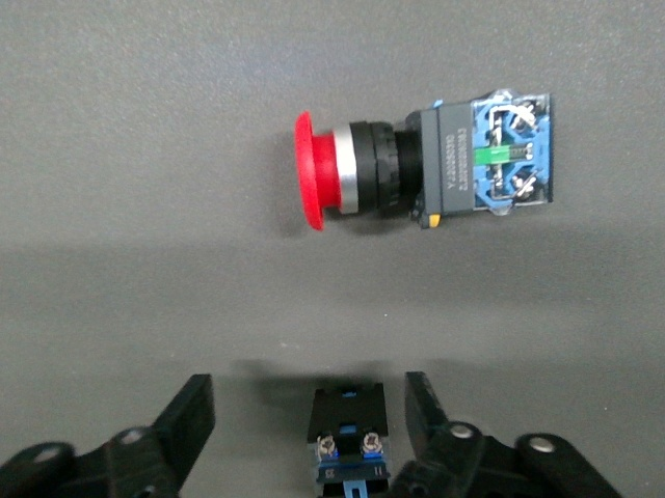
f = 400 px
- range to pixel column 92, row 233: 164 mm
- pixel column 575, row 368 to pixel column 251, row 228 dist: 146 mm
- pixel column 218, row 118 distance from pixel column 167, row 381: 115 mm
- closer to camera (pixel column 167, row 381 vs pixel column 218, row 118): Pixel column 218, row 118
